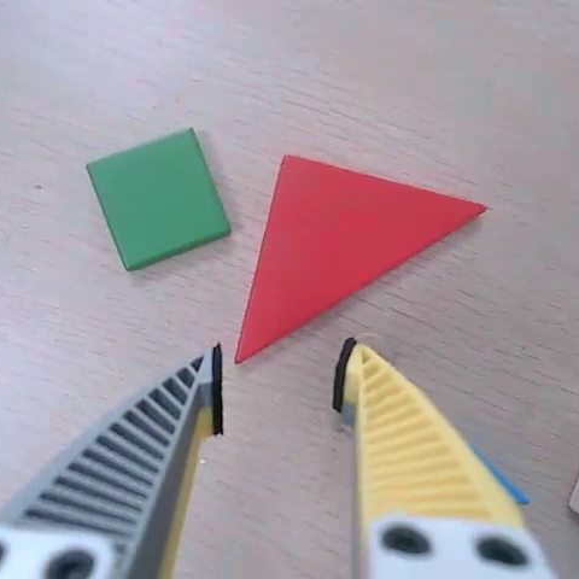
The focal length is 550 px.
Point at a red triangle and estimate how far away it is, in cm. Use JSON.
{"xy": [340, 247], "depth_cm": 17.9}
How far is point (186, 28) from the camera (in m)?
0.181
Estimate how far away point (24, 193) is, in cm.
17.8
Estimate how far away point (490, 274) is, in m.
0.185
